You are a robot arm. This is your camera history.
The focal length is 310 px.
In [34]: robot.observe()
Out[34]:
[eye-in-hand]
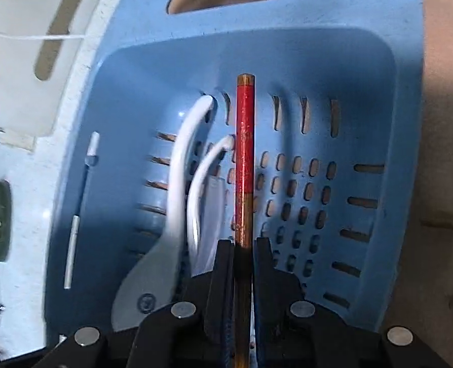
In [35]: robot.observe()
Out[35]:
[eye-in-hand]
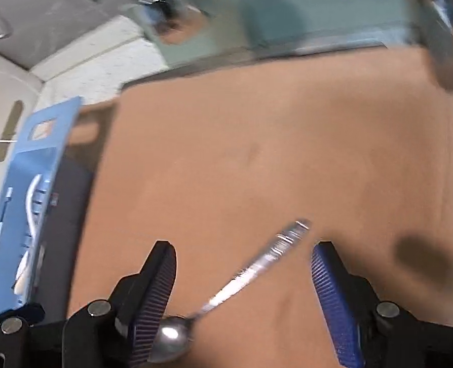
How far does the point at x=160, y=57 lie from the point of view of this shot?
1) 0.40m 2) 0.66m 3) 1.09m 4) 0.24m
1
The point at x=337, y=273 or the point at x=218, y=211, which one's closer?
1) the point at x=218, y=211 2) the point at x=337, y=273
2
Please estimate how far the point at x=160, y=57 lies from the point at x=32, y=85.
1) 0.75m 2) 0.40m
2
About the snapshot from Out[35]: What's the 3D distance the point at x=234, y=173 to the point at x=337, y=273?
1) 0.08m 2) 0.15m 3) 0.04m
2
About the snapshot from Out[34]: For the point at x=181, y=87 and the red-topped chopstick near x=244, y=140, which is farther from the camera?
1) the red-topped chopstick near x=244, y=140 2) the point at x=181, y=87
2
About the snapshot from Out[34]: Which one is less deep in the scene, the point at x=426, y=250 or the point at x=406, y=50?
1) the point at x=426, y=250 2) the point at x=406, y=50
2
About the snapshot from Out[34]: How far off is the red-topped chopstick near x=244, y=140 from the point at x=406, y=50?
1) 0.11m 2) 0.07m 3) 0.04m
2
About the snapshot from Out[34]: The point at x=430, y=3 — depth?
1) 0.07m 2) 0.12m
2
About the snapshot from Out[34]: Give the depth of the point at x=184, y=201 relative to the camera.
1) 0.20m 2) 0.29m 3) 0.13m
1
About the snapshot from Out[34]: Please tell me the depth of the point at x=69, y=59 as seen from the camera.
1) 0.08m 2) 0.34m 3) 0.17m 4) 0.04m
2
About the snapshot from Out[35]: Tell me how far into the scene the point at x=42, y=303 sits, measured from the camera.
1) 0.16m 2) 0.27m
2
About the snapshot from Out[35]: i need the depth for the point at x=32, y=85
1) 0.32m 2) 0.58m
2
